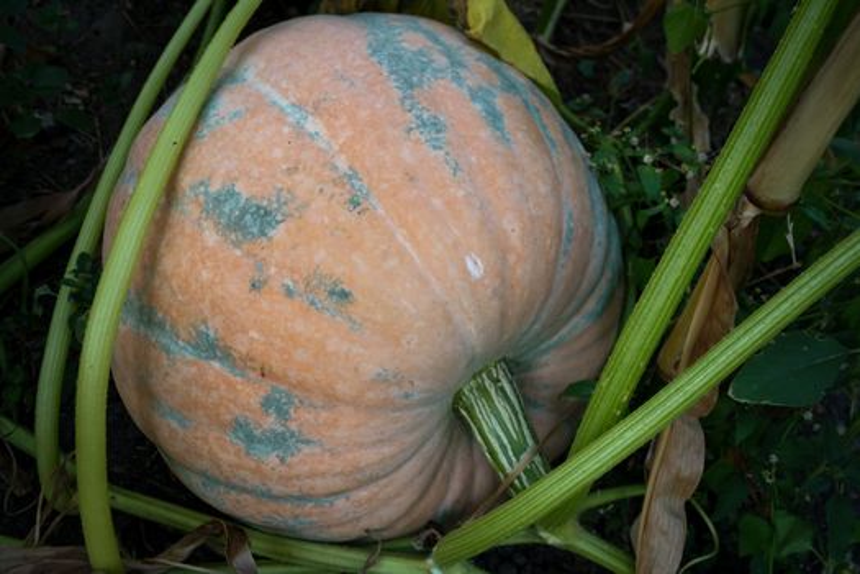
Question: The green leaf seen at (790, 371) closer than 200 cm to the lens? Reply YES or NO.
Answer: YES

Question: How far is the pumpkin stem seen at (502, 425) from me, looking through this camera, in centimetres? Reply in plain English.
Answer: About 108.1 cm.

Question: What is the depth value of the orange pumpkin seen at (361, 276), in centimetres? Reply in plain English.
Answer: 99.0 cm, roughly.

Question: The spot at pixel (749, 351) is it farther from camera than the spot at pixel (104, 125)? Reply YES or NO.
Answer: NO

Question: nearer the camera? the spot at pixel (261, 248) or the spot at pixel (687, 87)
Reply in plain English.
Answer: The nearer one is the spot at pixel (261, 248).

